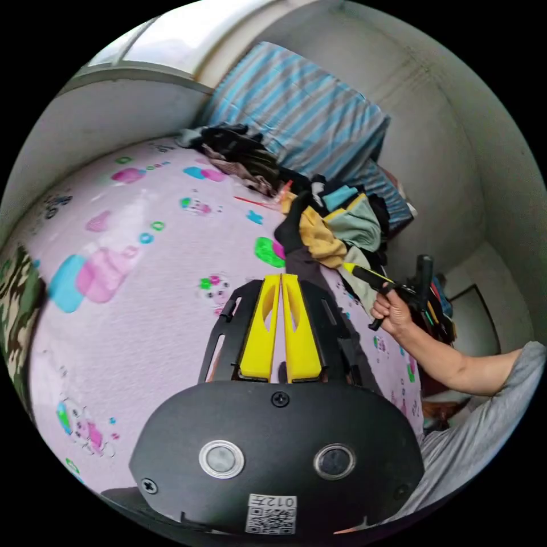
**Question:** Could you check if the surface at (382, 382) is closer to the camera than 30 centimetres?
**Answer:** no

**Question:** camera to the surface at (412, 237) distance pls
I need it in cm.
**Answer:** 188.3

**Question:** What's the distance to the surface at (276, 262) from the camera position, in cm?
**Answer:** 58.5

**Question:** please estimate depth for the surface at (395, 172)
I need it in cm.
**Answer:** 137.7

**Question:** What's the depth to the surface at (409, 214), in cm?
**Answer:** 127.2

**Question:** Depth estimate for the surface at (179, 290), please. I need it in cm.
**Answer:** 33.1

**Question:** Estimate the distance that separates the surface at (179, 290) and the surface at (395, 172). I need it in cm.
**Answer:** 234.9

**Question:** How far from the surface at (382, 382) is the surface at (409, 214), in cm?
**Answer:** 162.9

